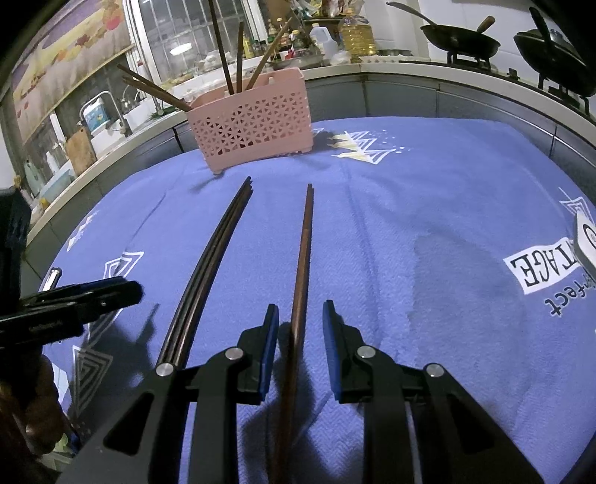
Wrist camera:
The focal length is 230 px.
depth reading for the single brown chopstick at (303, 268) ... 153 mm
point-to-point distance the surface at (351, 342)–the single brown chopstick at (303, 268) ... 73 mm
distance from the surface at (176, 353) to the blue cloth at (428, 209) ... 221 mm
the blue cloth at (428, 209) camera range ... 168 mm
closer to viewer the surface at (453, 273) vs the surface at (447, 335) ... The surface at (447, 335)
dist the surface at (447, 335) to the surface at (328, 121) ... 427 mm
